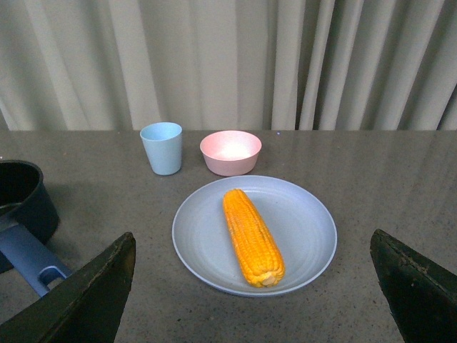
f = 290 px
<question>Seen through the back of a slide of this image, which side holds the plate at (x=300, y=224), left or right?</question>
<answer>left</answer>
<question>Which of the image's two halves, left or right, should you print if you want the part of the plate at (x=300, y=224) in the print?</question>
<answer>right</answer>
